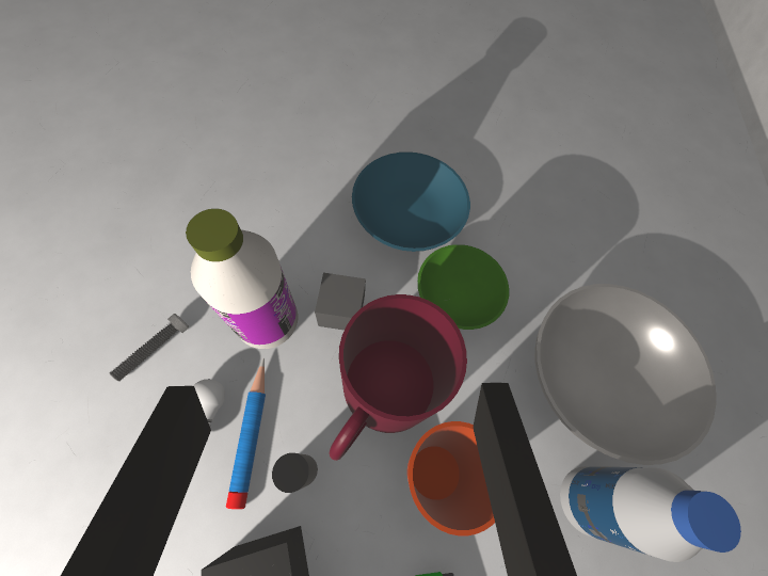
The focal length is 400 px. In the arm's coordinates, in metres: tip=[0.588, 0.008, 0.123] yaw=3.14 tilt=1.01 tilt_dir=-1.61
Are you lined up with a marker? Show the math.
Marker: pixel (248, 443)
Where the gripper would land if lowered vertically: (348, 437)
Gap right in the image ≈ -0.084 m
Gap up in the image ≈ 0.001 m
Image right, in the arm's axes = (cos(yaw), sin(yaw)) = (cos(3.14), sin(3.14)) = (-1.000, 0.002)
Image up, in the arm's axes = (-sin(yaw), cos(yaw)) = (-0.002, -1.000)
Move = gap right * image right + gap up * image up = -0.084 * (-1.000, 0.002) + 0.001 * (-0.002, -1.000) = (0.084, -0.001) m
New position = tip + move = (0.588, 0.008) + (0.084, -0.001) = (0.672, 0.007) m
Length of the move = sqrt(0.084^2 + (-0.001)^2) = 0.084 m
Lined up (within 0.02 m)? 0.084 >= 0.02, so no
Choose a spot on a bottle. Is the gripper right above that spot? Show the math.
Bottle: pixel (241, 280)
Where the gripper would land if lowered vertically: (348, 437)
Gap right in the image ≈ -0.071 m
Gap up in the image ≈ 0.096 m
Image right, in the arm's axes = (cos(yaw), sin(yaw)) = (cos(3.14), sin(3.14)) = (-1.000, 0.002)
Image up, in the arm's axes = (-sin(yaw), cos(yaw)) = (-0.002, -1.000)
Move = gap right * image right + gap up * image up = -0.071 * (-1.000, 0.002) + 0.096 * (-0.002, -1.000) = (0.071, -0.096) m
New position = tip + move = (0.588, 0.008) + (0.071, -0.096) = (0.659, -0.088) m
Length of the move = sqrt(0.071^2 + (-0.096)^2) = 0.119 m
Lined up (within 0.02 m)? 0.119 >= 0.02, so no
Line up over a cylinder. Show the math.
Cylinder: pixel (293, 472)
Where the gripper would land if lowered vertically: (348, 437)
Gap right in the image ≈ -0.037 m
Gap up in the image ≈ -0.020 m
Image right, in the arm's axes = (cos(yaw), sin(yaw)) = (cos(3.14), sin(3.14)) = (-1.000, 0.002)
Image up, in the arm's axes = (-sin(yaw), cos(yaw)) = (-0.002, -1.000)
Move = gap right * image right + gap up * image up = -0.037 * (-1.000, 0.002) + (-0.020) * (-0.002, -1.000) = (0.037, 0.020) m
New position = tip + move = (0.588, 0.008) + (0.037, 0.020) = (0.625, 0.028) m
Length of the move = sqrt(0.037^2 + 0.020^2) = 0.042 m
Already lined up (within 0.02 m)? 0.042 >= 0.02, so no
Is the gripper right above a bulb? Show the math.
Bulb: pixel (210, 397)
Where the gripper would land if lowered vertically: (348, 437)
Gap right in the image ≈ -0.115 m
Gap up in the image ≈ 0.036 m
Image right, in the arm's axes = (cos(yaw), sin(yaw)) = (cos(3.14), sin(3.14)) = (-1.000, 0.002)
Image up, in the arm's axes = (-sin(yaw), cos(yaw)) = (-0.002, -1.000)
Move = gap right * image right + gap up * image up = -0.115 * (-1.000, 0.002) + 0.036 * (-0.002, -1.000) = (0.115, -0.036) m
New position = tip + move = (0.588, 0.008) + (0.115, -0.036) = (0.703, -0.028) m
Length of the move = sqrt(0.115^2 + (-0.036)^2) = 0.121 m
Lined up (within 0.02 m)? 0.121 >= 0.02, so no
